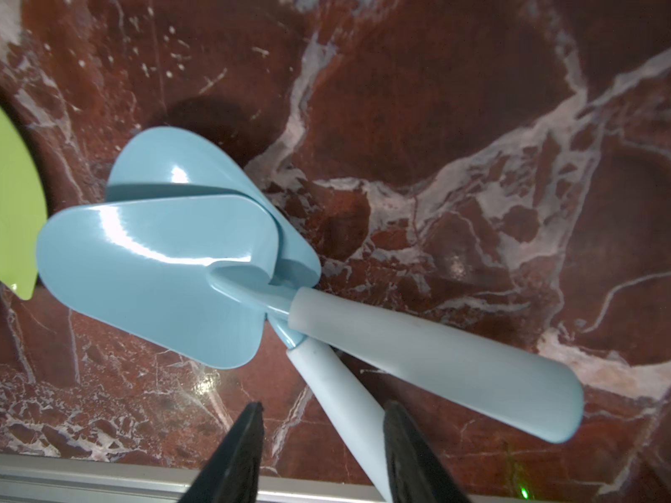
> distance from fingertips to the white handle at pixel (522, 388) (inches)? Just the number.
2.4
